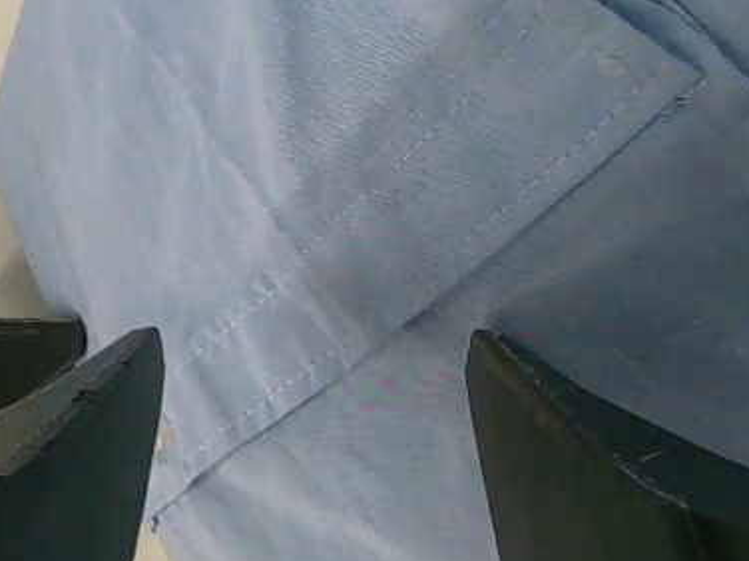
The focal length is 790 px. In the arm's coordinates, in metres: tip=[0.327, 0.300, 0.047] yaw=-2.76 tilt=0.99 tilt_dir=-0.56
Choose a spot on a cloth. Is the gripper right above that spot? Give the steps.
Cloth: pixel (393, 64)
Going straight down, the gripper lands at: (369, 314)
Error right in the picture ≈ 0.007 m
Error up in the picture ≈ 0.050 m
Picture right, in the arm's axes = (cos(yaw), sin(yaw)) = (cos(-2.76), sin(-2.76)) = (-0.928, -0.372)
Picture up, in the arm's axes = (-sin(yaw), cos(yaw)) = (0.372, -0.928)
Move = error right × picture right + error up × picture up = 0.007 × (-0.928, -0.372) + 0.050 × (0.372, -0.928) = (0.012, -0.049) m
Target = tip + move = (0.327, 0.300) + (0.012, -0.049) = (0.339, 0.251) m
Length of the move = √(0.012² + (-0.049)²) = 0.050 m
Lined up (within 0.02 m)? 0.050 ≥ 0.02, so no
